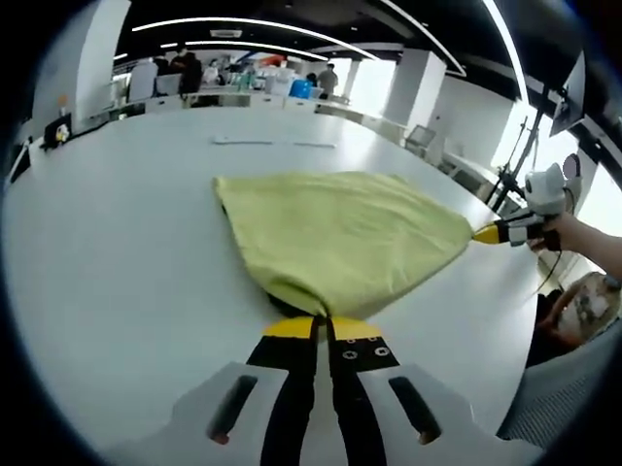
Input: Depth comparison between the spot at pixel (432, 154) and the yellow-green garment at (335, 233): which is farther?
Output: The spot at pixel (432, 154) is farther.
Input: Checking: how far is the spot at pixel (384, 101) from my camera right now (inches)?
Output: That's 170.7 inches.
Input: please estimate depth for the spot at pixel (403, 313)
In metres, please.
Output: Depth: 0.148 metres.
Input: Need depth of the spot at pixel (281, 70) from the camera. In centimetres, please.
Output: The depth is 191.9 centimetres.
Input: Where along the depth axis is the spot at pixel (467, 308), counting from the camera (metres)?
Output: Somewhere near 0.162 metres.
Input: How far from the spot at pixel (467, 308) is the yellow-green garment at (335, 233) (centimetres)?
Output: ~16.4 centimetres
